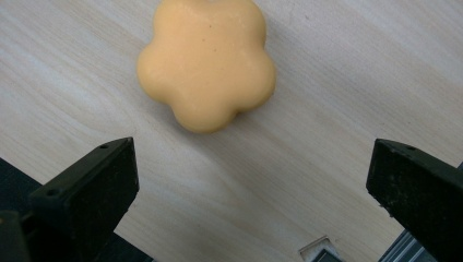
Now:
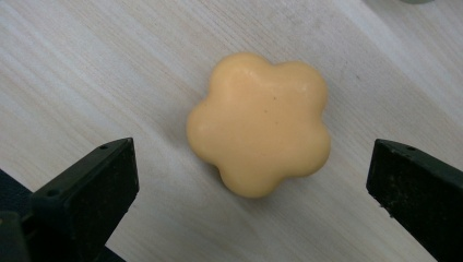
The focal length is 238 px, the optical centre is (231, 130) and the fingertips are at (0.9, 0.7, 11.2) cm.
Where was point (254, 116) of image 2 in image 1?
[193, 46]
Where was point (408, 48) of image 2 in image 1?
out of view
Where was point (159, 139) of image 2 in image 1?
[124, 98]
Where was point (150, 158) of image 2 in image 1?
[117, 119]
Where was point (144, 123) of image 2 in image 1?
[109, 85]
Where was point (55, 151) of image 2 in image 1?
[32, 124]
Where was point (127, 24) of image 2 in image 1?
out of view
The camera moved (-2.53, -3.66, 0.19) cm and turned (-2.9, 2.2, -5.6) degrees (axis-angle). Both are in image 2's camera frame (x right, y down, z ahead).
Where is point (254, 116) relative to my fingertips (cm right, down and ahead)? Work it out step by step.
Match in image 1: (193, 46)
Lens distortion: small
With the camera's turn undone = (193, 46) rotated by (2.9, -2.2, 5.6) degrees = (192, 28)
Parallax in y = 28 - 116 = -88 px
Pixels from centre = 28 - 130 = -102 px
Depth = (focal length * move down - pixels from centre * move ahead) / parallax = (238 * (-3.66) - (-102) * 0.19) / (-88) = (-871.08 - (-19.38)) / (-88) = -851.7 / (-88) = 9.7 cm
Right of the camera = (x - centre x) * depth / focal length = (254 - 231) * 9.7 / 238 = 0.9 cm
Down from the camera = (y - centre y) * depth / focal length = (116 - 130) * 9.7 / 238 = -0.6 cm
From the fingertips = (right, down, depth) - fingertips = (0.9, -0.6, 9.7) - (0.9, 0.7, 11.2) = (0.0, -1.3, -1.5) cm
Between the fingers? maybe
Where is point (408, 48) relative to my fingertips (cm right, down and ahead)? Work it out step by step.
Match in image 1: out of view, so can't triangulate
Estimated depth: about 12.5 cm
Right of the camera = (x - centre x) * depth / focal length = (408 - 231) * 12.5 / 238 = 9.3 cm
Down from the camera = (y - centre y) * depth / focal length = (48 - 130) * 12.5 / 238 = -4.3 cm
From the fingertips = (right, down, depth) - fingertips = (9.3, -4.3, 12.5) - (0.9, 0.7, 11.2) = (8.4, -5.0, 1.3) cm
Between the fingers? no
